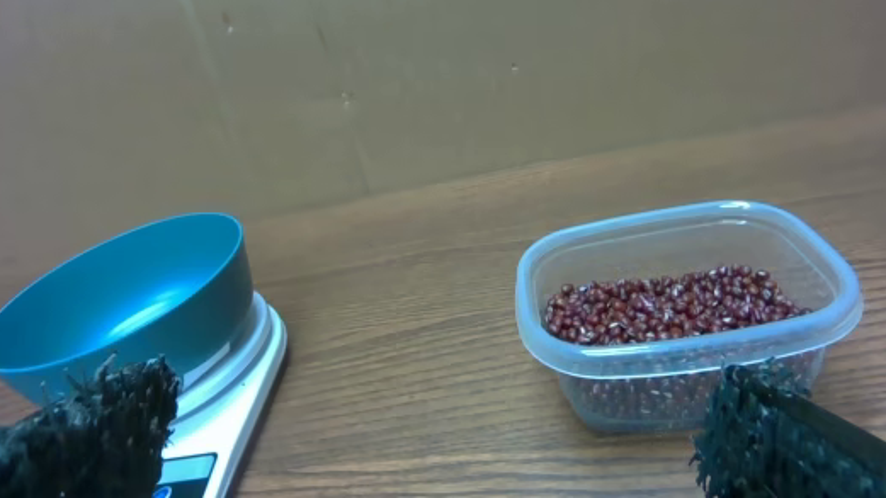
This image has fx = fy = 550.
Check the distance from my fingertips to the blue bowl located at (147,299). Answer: around 0.417 m
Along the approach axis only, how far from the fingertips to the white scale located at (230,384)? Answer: around 0.200 m
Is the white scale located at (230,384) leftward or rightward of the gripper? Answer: left
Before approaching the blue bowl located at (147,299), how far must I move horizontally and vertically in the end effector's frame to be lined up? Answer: 0.238 m left; 0.189 m down
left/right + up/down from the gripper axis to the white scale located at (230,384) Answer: 0.142 m left; 0.193 m down
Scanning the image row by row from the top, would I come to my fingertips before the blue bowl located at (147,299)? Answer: no
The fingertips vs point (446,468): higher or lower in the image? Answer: higher
